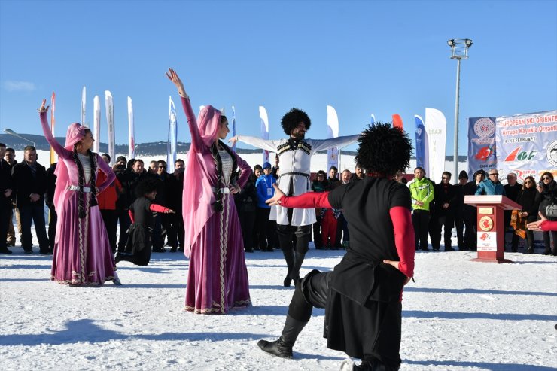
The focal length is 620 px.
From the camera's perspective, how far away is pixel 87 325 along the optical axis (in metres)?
5.23

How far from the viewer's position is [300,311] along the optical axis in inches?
160

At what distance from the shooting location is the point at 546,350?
4.73 metres

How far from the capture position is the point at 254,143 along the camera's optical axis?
24.8ft

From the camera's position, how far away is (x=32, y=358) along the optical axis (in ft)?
13.6

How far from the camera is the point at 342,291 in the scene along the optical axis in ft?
11.9

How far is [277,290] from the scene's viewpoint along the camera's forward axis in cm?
745

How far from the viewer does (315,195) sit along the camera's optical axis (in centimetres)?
406

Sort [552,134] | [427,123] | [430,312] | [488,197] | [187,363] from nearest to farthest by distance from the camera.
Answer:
[187,363], [430,312], [488,197], [552,134], [427,123]

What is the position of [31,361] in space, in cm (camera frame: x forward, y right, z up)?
(408, -162, -115)

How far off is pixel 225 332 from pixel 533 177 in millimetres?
11648

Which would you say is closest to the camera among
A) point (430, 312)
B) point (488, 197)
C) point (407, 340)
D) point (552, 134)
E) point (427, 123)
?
point (407, 340)

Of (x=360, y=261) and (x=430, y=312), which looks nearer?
(x=360, y=261)

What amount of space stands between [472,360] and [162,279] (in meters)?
4.89

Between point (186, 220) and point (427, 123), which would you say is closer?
point (186, 220)

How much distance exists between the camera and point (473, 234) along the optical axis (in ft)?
47.2

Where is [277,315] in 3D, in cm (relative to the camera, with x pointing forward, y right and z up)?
(580, -1, -121)

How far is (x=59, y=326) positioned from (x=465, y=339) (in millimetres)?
3349

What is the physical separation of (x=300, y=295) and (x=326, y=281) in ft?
0.90

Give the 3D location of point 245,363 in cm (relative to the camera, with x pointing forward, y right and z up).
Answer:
(416, -22, -119)

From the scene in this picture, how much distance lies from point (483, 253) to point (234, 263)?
7.32 metres

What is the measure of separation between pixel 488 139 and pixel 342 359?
14381mm
